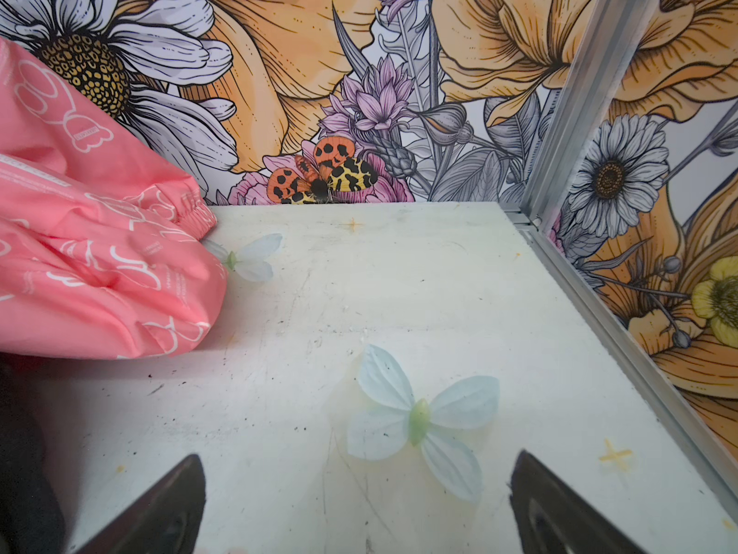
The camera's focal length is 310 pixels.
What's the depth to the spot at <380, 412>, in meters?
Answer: 0.211m
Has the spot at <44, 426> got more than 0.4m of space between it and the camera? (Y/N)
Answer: N
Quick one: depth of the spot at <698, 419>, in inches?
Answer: 10.6in
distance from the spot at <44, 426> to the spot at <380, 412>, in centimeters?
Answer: 22.3cm
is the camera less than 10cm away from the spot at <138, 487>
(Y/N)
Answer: N
